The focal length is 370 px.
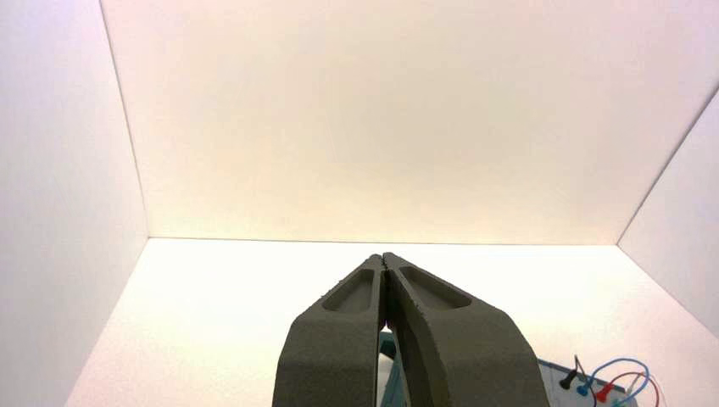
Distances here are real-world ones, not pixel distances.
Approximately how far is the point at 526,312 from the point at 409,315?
27.71 inches

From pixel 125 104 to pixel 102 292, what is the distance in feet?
0.997

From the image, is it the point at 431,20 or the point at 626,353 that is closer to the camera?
the point at 431,20

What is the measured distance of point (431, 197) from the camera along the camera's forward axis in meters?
0.776

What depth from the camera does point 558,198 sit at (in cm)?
81.5

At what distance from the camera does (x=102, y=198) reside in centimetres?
54.6

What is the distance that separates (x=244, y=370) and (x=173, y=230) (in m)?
0.358

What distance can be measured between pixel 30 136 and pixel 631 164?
101.8 centimetres

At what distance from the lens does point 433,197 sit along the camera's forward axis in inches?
30.57

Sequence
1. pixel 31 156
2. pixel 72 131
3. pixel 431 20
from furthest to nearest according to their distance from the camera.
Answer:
pixel 431 20 > pixel 72 131 > pixel 31 156

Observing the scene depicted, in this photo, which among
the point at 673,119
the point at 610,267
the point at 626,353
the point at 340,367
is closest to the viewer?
the point at 340,367

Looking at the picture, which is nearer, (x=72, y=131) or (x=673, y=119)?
(x=72, y=131)

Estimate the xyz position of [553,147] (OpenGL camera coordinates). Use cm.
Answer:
(39.3, 11.9, -73.9)

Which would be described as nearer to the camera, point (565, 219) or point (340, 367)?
point (340, 367)

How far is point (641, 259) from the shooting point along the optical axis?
854 millimetres

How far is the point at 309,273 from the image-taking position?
2.360 feet

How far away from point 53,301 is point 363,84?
1.743 feet

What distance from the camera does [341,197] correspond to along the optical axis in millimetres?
750

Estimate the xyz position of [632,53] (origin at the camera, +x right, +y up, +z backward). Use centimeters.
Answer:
(48.9, 27.3, -64.8)

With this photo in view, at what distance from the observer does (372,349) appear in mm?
73

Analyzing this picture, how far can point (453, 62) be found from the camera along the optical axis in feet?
2.046

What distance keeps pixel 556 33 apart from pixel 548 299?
501 millimetres

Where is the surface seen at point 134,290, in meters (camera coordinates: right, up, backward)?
(-0.388, -0.145, -0.631)
